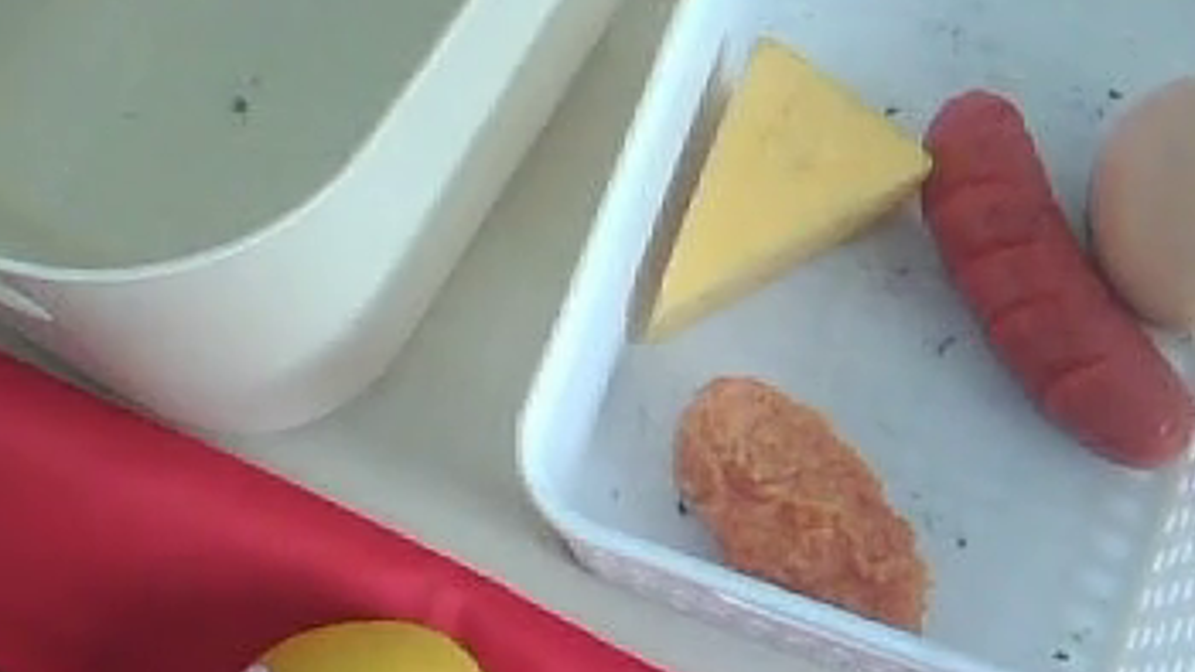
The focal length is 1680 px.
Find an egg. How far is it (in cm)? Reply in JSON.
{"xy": [1193, 179], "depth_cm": 36.8}
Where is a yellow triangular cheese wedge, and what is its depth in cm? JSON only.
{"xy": [807, 168], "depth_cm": 37.8}
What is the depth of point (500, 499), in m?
0.403
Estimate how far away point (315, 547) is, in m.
0.394
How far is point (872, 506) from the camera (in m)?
0.373
